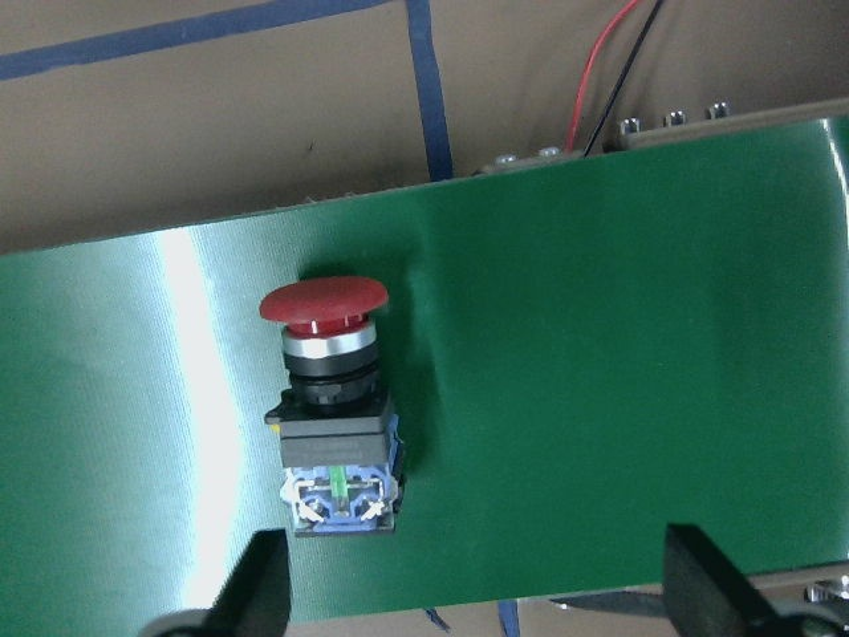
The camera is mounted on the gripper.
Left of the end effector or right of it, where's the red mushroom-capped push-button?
Left
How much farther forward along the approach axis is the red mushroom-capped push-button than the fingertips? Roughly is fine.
27 mm
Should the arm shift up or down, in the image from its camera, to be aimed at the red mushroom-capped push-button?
Up
